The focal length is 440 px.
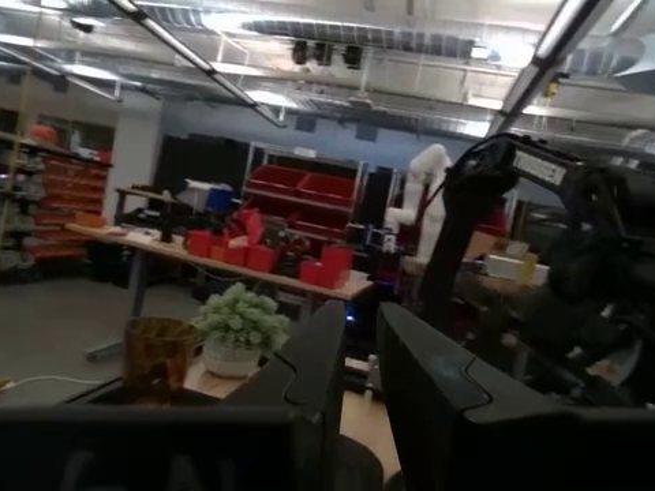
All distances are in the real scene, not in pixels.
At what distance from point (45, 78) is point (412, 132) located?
4.26 metres

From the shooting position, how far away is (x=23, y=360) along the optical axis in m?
2.68

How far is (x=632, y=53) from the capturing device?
9.766 ft

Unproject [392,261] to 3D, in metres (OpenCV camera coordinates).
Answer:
(0.408, 0.100, 2.790)

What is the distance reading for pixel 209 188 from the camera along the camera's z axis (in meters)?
5.10

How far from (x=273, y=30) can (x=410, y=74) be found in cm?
143.7

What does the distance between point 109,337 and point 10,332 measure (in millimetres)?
633

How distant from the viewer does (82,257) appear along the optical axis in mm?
4591

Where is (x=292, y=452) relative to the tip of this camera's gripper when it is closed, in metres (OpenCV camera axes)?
(-0.013, -0.004, -0.076)

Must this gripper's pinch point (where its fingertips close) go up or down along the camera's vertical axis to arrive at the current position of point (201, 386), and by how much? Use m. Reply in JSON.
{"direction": "down", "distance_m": 0.195}

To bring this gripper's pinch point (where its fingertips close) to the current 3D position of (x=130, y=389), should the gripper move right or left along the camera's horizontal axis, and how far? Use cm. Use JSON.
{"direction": "left", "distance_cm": 25.5}

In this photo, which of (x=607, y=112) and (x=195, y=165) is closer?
(x=607, y=112)

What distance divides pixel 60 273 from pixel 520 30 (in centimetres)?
466.2

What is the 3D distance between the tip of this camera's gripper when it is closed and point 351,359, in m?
0.83

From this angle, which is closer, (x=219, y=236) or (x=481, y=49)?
(x=219, y=236)

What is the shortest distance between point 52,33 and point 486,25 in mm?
4295

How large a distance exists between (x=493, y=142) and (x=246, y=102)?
5083mm

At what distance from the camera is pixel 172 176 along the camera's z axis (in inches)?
200.04

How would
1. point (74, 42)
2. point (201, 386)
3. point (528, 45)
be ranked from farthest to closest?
point (74, 42) → point (528, 45) → point (201, 386)

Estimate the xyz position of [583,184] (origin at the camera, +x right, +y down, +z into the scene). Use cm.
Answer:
(26.0, -6.2, 44.7)

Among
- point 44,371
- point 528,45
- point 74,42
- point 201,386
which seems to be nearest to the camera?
point 201,386

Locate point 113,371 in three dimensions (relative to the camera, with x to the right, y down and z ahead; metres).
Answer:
(-1.363, 0.806, 2.795)

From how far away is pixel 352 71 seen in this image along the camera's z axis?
14.840ft

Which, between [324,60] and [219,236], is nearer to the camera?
[219,236]

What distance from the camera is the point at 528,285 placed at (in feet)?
7.40

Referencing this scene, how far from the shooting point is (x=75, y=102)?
510.9 cm

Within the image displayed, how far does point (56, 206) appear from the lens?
4.31m
